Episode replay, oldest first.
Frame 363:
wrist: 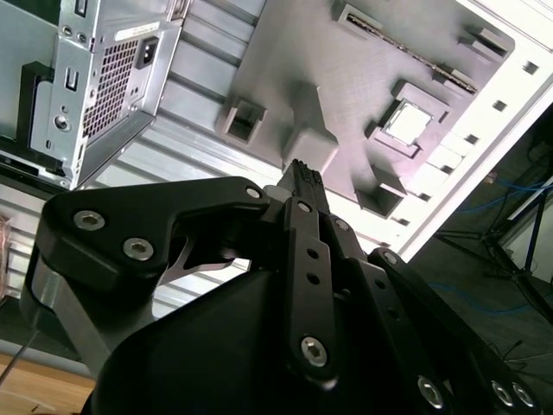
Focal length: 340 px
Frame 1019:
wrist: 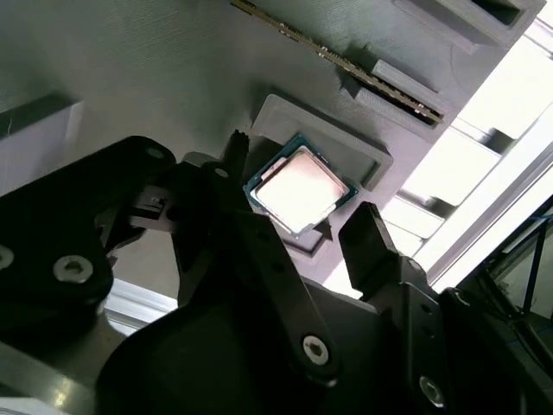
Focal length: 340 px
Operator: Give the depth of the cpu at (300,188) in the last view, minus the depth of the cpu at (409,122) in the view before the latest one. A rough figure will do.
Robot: -19cm
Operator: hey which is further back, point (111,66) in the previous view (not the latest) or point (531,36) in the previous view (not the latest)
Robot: Point (531,36) in the previous view (not the latest)
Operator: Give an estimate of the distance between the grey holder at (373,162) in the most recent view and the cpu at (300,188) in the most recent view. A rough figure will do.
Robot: 3cm
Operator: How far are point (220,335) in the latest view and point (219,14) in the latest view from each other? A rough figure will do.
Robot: 11cm
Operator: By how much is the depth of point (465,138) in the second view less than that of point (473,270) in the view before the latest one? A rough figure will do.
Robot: 139cm
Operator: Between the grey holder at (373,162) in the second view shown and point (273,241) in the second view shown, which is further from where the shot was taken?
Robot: The grey holder at (373,162) in the second view shown
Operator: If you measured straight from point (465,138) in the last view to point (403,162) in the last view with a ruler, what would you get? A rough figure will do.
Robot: 3cm
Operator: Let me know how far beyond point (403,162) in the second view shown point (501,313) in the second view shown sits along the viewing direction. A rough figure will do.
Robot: 81cm
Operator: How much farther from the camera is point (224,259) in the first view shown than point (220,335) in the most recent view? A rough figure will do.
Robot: 5cm
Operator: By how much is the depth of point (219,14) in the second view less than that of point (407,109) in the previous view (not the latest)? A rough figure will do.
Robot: 20cm
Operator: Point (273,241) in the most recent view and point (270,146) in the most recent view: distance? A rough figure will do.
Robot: 7cm
